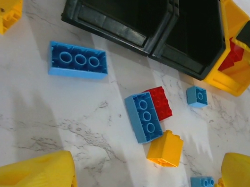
lateral delta fingertips to the black bins near (137, 15)
Use a full sentence.
Answer: With respect to the gripper tips, the lateral displacement of the black bins near (137, 15) is 1.9 cm left.
How far ahead, along the approach direction, is the black bins near (137, 15) from the gripper fingers? Use a full sentence.
Answer: Along where the gripper points, the separation between its tips and the black bins near (137, 15) is 26.9 cm.
From the camera's perspective on the wrist, up or down to point at the black bins near (137, 15)? Use a full sentence.
Answer: Pointing the TCP at the black bins near (137, 15) means moving it in the image up.
